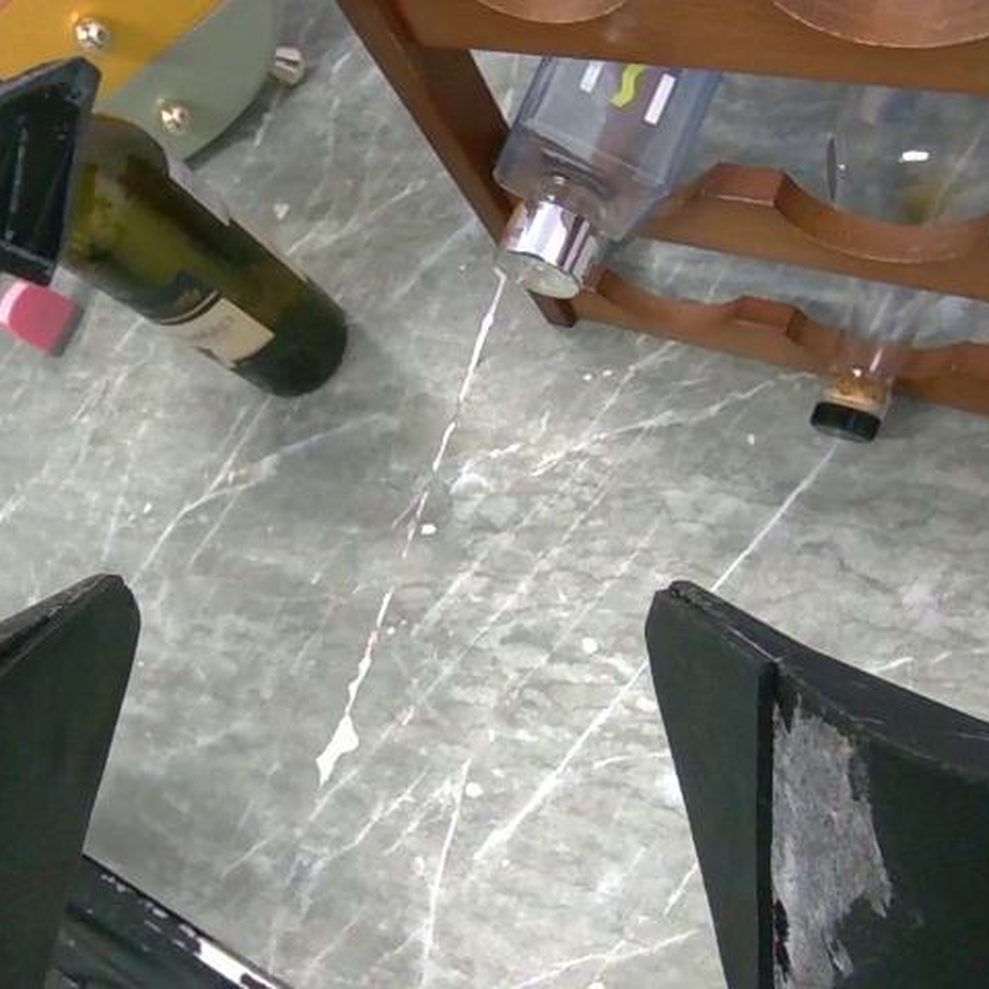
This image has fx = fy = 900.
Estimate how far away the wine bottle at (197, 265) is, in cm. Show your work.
Real size ≈ 6.4 cm
Opposite edges: (153, 320), (234, 221)
Apparent size = √((234 - 153)² + (320 - 221)²) = 128 px
Distance from the camera = focal length × real size / apparent size = 900 × 6.4 / 128 = 45.0 cm
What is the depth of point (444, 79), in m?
0.323
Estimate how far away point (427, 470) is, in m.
0.515
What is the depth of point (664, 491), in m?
0.457
